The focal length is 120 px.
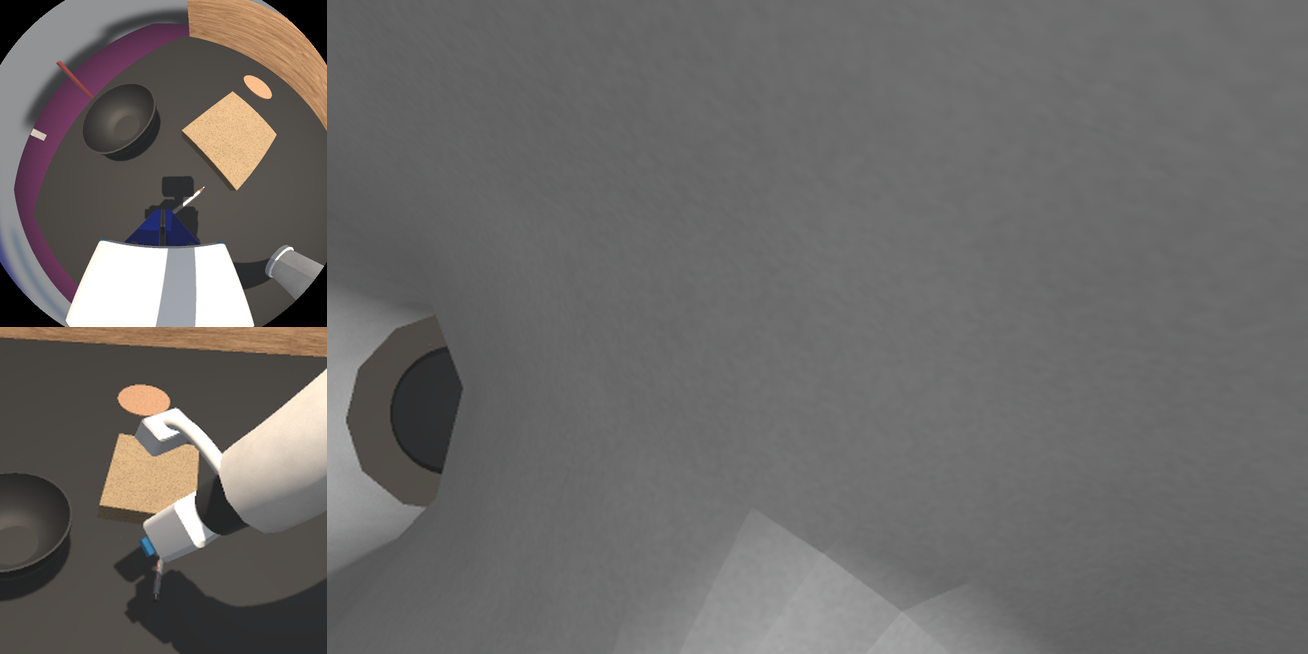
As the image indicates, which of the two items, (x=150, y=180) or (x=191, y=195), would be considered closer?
(x=191, y=195)

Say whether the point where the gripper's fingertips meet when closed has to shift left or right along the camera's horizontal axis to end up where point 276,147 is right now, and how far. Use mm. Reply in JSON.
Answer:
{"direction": "right", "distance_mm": 256}

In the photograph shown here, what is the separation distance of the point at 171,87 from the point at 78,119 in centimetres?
29.2

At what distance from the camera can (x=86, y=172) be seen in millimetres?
237

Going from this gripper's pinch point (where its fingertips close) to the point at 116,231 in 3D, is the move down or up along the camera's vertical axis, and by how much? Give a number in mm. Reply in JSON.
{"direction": "down", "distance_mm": 86}

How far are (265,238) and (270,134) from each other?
8.49 inches

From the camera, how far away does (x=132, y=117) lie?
241 mm

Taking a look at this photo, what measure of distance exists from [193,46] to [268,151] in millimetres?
461

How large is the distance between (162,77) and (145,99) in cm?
12.1

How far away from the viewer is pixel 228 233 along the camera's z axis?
0.549ft

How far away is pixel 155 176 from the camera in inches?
8.29

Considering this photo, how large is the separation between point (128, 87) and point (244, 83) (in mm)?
310

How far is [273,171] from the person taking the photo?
0.570ft

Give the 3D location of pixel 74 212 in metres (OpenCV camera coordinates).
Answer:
(-0.224, 0.124, 0.221)

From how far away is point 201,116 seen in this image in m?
0.192

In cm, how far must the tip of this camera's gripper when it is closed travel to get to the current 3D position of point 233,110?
21.7

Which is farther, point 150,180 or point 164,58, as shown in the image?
point 164,58

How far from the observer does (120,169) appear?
0.735ft

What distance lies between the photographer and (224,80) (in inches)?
9.28

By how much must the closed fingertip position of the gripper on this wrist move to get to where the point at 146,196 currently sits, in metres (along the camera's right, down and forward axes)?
(-0.029, 0.009, 0.095)

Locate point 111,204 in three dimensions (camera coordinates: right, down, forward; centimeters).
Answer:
(-10.4, 8.2, 21.2)

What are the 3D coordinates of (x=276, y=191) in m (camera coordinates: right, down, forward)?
(0.236, 0.059, 0.164)

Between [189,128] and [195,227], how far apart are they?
0.170 m

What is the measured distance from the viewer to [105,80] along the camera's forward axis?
5.260 feet
